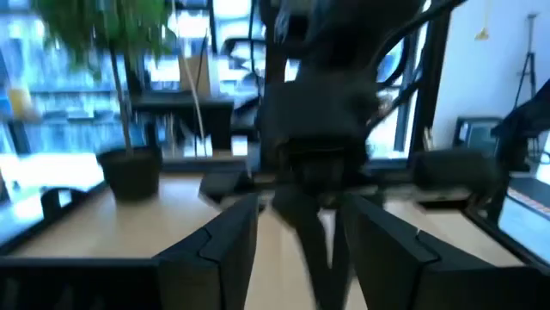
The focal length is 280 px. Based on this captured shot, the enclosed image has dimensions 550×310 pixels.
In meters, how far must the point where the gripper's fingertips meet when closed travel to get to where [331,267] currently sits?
0.077

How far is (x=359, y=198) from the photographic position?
0.325 ft

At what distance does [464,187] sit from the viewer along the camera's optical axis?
0.502 feet

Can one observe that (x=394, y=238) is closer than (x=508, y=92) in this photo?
Yes

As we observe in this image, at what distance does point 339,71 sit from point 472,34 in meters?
3.492

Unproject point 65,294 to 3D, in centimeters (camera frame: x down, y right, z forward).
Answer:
(1.7, -2.7, 3.5)

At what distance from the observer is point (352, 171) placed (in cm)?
18.1

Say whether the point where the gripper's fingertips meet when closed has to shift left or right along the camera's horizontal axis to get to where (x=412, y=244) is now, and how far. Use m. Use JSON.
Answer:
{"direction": "right", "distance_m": 0.022}

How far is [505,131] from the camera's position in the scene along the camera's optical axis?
666 millimetres

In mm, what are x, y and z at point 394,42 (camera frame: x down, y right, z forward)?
(-74, 75, 178)

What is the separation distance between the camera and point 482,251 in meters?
0.399

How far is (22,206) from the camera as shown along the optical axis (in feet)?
7.713

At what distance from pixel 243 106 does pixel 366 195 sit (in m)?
0.924

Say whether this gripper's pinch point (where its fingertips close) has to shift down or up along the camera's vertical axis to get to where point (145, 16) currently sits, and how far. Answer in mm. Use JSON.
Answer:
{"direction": "up", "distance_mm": 251}

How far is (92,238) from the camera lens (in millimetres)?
439

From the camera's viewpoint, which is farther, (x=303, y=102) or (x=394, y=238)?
(x=303, y=102)

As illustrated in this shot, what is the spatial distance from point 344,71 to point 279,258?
0.286 meters

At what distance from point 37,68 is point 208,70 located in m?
2.892

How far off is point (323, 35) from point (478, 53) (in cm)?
355.1

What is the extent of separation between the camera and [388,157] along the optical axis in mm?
734

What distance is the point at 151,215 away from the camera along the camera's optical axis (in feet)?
1.663

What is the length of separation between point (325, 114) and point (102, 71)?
0.535 metres

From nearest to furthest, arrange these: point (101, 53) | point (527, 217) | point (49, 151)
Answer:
point (101, 53)
point (527, 217)
point (49, 151)

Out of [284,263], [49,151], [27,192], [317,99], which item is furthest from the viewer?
[49,151]

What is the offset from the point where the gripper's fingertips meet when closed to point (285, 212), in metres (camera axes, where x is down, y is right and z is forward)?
(0.016, -0.005, 0.069)

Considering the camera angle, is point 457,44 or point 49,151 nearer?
point 457,44

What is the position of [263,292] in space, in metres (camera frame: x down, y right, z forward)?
(0.160, -0.017, 0.331)
